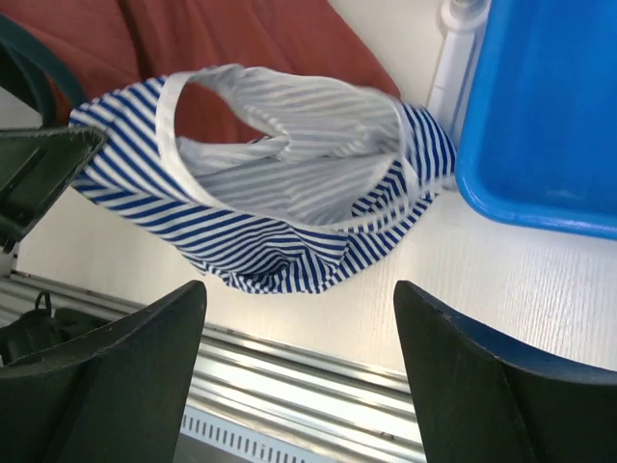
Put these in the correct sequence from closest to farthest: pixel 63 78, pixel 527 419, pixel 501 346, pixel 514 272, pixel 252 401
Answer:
1. pixel 527 419
2. pixel 501 346
3. pixel 63 78
4. pixel 514 272
5. pixel 252 401

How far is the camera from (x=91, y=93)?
0.34 meters

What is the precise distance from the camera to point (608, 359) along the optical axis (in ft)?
1.17

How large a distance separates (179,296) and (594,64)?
0.45 m

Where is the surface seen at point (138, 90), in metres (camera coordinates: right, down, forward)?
(-0.117, -0.099, 0.257)

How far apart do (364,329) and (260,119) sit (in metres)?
0.26

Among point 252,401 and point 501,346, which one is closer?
point 501,346

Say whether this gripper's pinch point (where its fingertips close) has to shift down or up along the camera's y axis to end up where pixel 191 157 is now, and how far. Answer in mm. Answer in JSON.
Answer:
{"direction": "up", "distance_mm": 74}

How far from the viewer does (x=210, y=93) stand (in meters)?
0.44

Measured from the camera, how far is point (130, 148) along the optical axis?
0.852 ft

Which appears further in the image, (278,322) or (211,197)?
(278,322)

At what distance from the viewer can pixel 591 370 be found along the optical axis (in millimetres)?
70

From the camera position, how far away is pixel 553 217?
0.888ft

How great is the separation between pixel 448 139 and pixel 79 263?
585 millimetres

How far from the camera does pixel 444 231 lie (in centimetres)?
41.5

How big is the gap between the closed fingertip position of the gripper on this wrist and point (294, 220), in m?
0.18

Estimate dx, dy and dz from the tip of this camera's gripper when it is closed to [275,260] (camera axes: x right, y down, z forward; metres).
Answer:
(-0.032, 0.008, 0.257)

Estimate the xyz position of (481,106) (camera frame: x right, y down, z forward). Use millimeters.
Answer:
(135, -100, 292)

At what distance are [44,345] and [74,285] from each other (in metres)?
0.17

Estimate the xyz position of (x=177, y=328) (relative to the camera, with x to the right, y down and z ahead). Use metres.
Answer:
(-0.040, 0.028, 0.114)

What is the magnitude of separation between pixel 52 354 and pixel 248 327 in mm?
431

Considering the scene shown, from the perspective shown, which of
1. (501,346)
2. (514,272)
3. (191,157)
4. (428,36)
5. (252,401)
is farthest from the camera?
(252,401)

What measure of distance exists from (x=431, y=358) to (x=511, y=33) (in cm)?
29.9

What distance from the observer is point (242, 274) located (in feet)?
1.30

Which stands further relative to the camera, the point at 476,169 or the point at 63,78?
the point at 63,78

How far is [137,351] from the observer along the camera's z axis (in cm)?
8.7

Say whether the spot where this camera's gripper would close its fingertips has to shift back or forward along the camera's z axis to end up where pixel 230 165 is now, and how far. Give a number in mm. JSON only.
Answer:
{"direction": "forward", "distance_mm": 136}
